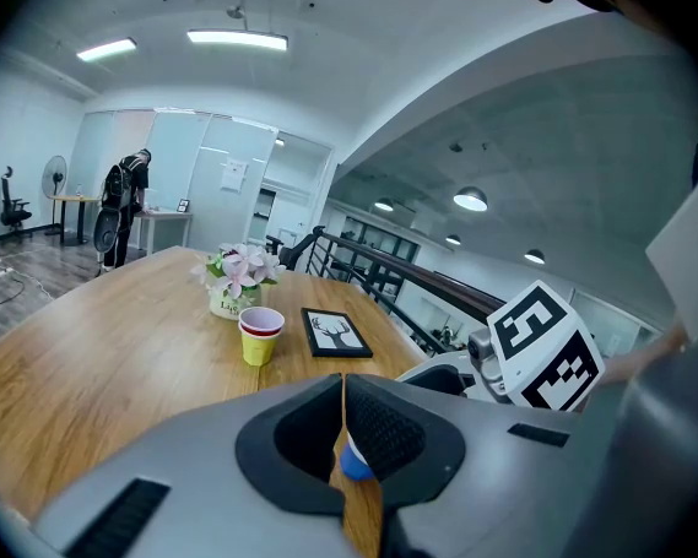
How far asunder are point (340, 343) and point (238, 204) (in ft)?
9.93

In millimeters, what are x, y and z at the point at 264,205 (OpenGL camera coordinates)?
(-2347, 2081, -4722)

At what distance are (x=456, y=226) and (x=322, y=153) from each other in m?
4.79

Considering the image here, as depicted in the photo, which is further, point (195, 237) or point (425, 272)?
point (195, 237)

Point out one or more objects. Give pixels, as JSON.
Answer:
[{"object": "swivel chair", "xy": [11, 204]}]

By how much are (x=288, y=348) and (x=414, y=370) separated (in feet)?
0.88

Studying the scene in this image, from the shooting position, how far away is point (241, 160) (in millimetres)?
2343

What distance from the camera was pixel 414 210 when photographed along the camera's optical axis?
17.685 ft

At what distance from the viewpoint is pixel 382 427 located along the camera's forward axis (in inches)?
2.72

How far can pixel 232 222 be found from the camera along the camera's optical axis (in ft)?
8.51

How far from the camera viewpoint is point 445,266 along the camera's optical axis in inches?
253.16

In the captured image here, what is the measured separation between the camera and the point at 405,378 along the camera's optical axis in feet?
0.67

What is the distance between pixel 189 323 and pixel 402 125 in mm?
2025

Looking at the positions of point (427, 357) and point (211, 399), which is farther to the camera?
point (427, 357)

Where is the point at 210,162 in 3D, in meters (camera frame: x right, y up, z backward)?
(-2.106, 1.824, -2.172)

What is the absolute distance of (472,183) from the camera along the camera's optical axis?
11.422 feet

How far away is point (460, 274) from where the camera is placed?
5963 mm

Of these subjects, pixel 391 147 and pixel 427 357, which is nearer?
pixel 427 357
